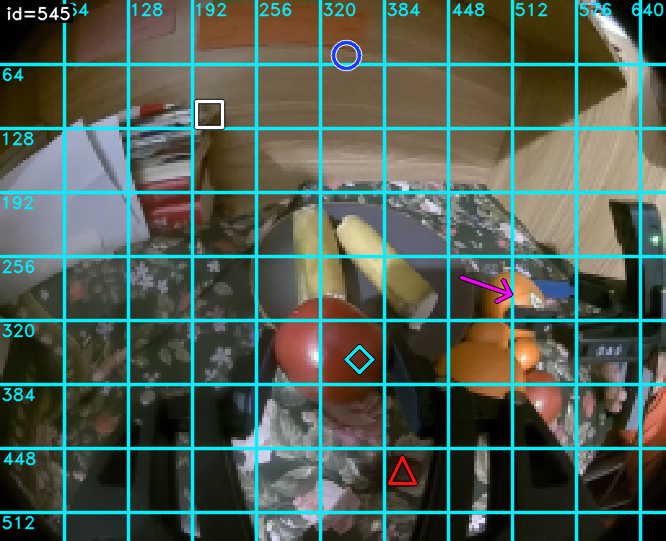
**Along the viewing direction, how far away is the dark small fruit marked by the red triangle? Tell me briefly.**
It's 10.6 cm away.

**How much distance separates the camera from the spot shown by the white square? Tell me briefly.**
I'd estimate 20.8 cm.

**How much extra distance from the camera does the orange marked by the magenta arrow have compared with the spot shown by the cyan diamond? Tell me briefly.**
Depth difference is 8.4 cm.

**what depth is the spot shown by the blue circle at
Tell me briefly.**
Depth: 23.7 cm.

